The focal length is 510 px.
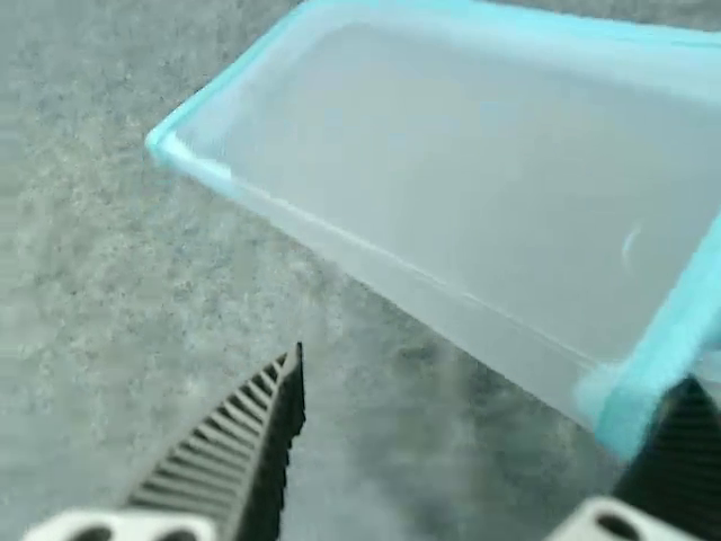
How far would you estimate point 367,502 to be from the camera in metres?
0.166

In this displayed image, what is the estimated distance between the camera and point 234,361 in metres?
0.194

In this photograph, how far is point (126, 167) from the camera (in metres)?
0.243

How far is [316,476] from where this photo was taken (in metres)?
0.173

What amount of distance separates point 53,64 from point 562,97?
0.882 ft

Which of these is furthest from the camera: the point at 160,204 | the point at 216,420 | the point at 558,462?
the point at 160,204

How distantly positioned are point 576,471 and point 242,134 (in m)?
0.191

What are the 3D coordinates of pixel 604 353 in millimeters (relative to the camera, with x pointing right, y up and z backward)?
(79, -26, -163)

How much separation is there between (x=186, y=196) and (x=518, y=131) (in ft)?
0.477

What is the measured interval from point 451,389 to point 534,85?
12.9cm

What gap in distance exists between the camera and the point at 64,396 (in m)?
0.204

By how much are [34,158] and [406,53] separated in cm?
19.3

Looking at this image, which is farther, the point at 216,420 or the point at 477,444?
the point at 477,444

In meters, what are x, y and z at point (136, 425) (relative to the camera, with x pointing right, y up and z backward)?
(-0.083, -0.057, -0.192)

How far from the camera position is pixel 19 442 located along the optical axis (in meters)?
0.200

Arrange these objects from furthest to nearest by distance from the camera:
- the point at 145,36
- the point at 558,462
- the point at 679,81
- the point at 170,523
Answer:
the point at 145,36
the point at 679,81
the point at 558,462
the point at 170,523

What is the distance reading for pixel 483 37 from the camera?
0.735ft

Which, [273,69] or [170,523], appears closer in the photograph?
[170,523]

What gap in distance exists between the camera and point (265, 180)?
0.731ft

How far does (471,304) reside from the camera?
182 millimetres

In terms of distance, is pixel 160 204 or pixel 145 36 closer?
pixel 160 204

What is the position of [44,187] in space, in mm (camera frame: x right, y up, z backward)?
(-153, 42, -249)

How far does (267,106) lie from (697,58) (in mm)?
180
